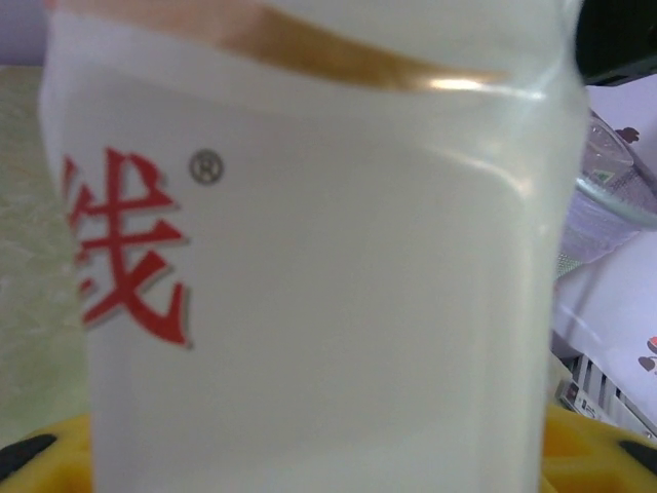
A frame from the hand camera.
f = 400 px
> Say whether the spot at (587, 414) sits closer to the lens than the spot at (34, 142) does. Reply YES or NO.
NO.
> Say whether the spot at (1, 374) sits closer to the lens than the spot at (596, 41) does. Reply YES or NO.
NO.
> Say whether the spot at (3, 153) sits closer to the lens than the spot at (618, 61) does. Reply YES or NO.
NO.
